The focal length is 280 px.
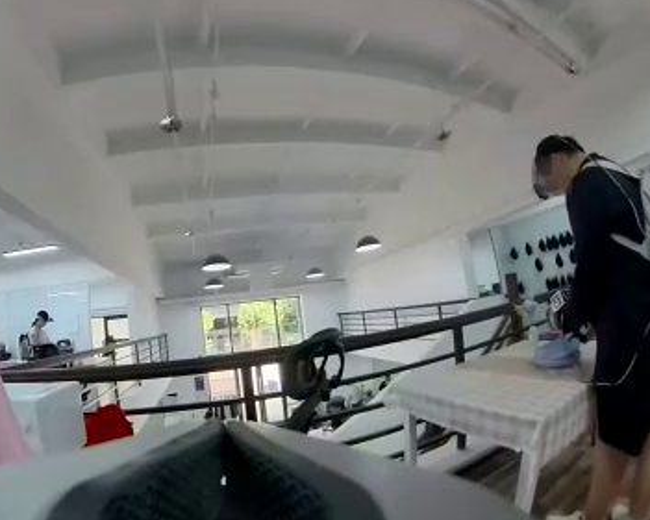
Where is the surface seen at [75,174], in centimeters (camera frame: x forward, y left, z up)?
(215.9, 260.9, 102.7)

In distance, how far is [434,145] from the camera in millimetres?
5505

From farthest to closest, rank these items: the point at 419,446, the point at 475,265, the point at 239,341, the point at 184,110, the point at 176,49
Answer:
the point at 239,341 > the point at 475,265 > the point at 184,110 > the point at 176,49 > the point at 419,446

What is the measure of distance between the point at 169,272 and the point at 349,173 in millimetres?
5122

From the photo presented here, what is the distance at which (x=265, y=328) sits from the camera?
7.31 m

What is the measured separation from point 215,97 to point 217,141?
1370 millimetres

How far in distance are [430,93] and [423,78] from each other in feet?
2.26

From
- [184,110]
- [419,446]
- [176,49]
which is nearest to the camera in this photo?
[419,446]

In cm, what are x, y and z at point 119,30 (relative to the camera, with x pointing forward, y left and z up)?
(163.1, 158.3, 213.4)

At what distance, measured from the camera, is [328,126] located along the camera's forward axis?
443.2 cm

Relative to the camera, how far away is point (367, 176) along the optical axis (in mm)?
6368

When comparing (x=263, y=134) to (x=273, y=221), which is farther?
(x=273, y=221)

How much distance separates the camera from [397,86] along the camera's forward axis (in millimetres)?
3741

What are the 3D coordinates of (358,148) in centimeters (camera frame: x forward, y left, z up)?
(518.7, -67.2, 201.3)

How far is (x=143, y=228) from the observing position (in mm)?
5484

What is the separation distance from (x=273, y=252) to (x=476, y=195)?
5.04 metres

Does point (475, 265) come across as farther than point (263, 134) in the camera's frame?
Yes

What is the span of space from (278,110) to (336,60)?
3.702 ft

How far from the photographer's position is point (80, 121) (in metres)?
2.24

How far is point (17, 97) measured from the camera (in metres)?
1.08

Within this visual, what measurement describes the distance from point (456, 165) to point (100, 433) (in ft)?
21.12

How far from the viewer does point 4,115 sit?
0.96 meters

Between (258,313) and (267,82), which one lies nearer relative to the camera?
(267,82)
